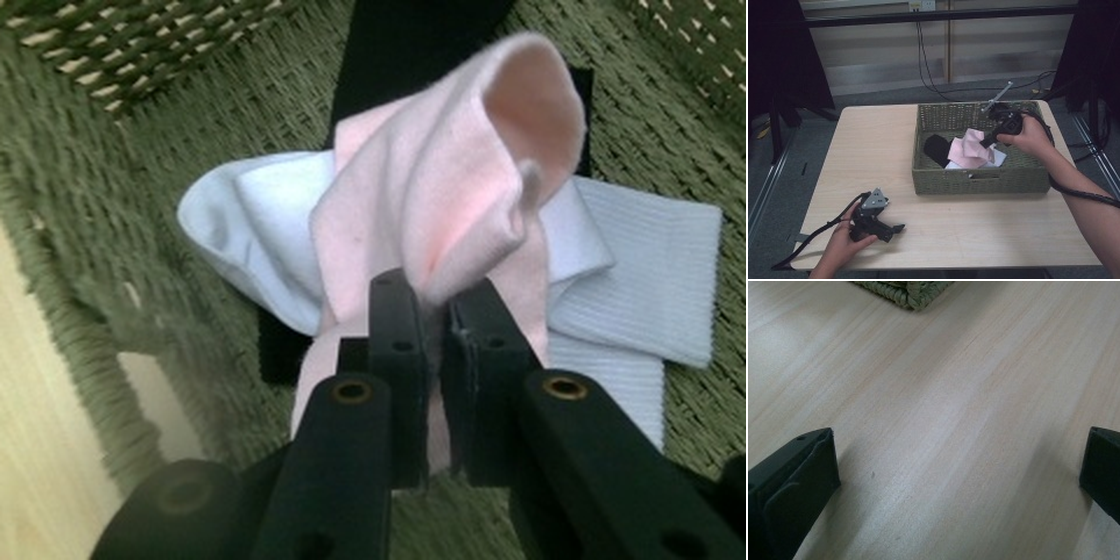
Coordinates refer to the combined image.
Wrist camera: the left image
> What's the distance to the pink sock located at column 448, row 197 from the camera position (centimeters)? Leave out the unit.
9.8
> I'm checking: point column 111, row 302 further than 23 centimetres from the camera? Reply YES or NO.
NO
> How far into the scene is point column 329, row 399, counting from the camera (centimeters)? Leave out the unit.
6.9
> Tell me how far into the scene point column 204, row 379 sits, measured from the camera. Use centimeters. Leave out the unit.
18.3
> In this picture, how far from the camera is point column 85, row 96 (centimeters)? Leave out the unit.
23.5
> From the viewpoint of this shot, is point column 327, row 112 under 20 centimetres away? Reply YES or NO.
NO
> Camera-to-point column 698, row 454 range (centimeters)? Leave out the unit.
20.2
> Where along the depth axis is point column 63, row 273, counting from the camera (centimeters)? Leave out the unit.
13.6
